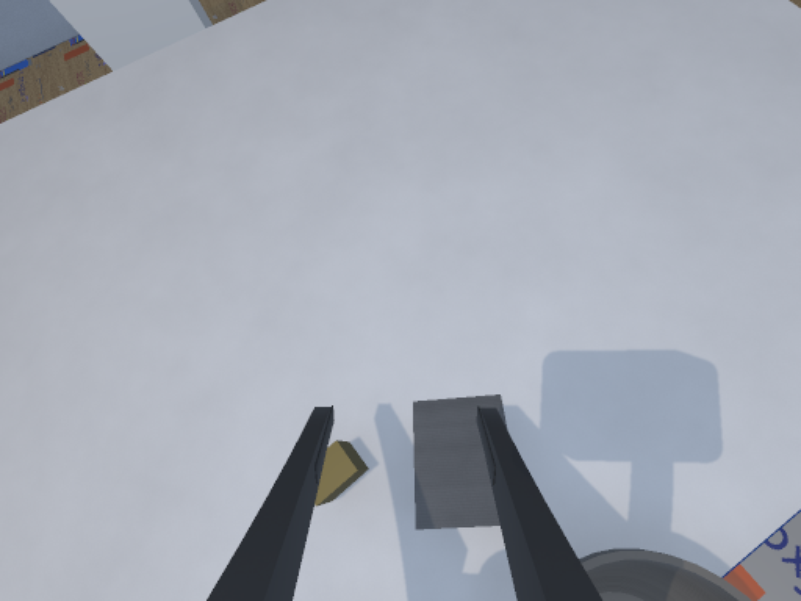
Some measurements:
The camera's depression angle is 67°.
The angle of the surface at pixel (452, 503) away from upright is 67°.
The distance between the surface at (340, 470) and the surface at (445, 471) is 51 millimetres.
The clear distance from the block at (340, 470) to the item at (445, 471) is 26 millimetres.
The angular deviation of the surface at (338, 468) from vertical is 90°.
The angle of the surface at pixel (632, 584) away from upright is 46°.
